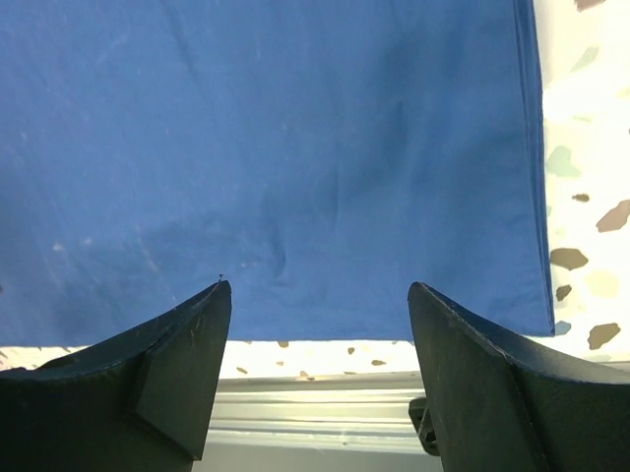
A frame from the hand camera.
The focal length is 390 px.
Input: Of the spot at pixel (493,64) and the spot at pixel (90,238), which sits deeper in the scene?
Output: The spot at pixel (90,238).
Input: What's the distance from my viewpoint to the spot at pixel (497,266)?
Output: 23.8 cm.
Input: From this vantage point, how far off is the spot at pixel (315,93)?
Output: 21.9 cm.
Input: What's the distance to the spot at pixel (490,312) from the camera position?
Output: 25.4 cm.
